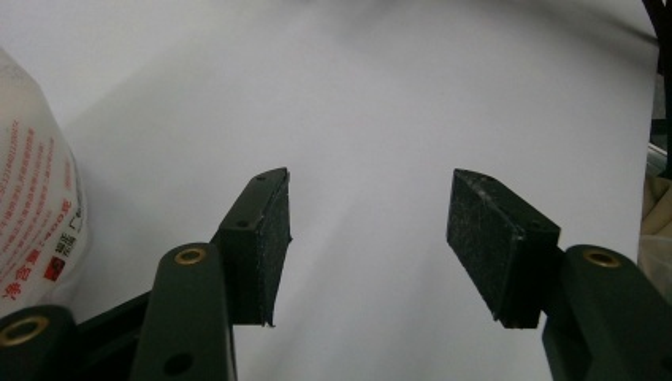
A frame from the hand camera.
For my depth test, please say which of the spot at pixel (531, 307) and the spot at pixel (653, 88) is the farther object.
Answer:
the spot at pixel (653, 88)
So how far away from us is the spot at pixel (13, 184) in this picture?
Answer:
10.5 centimeters
Please determine how far apart the spot at pixel (316, 364) and the spot at pixel (531, 307) are.
Answer:
11.2 centimeters
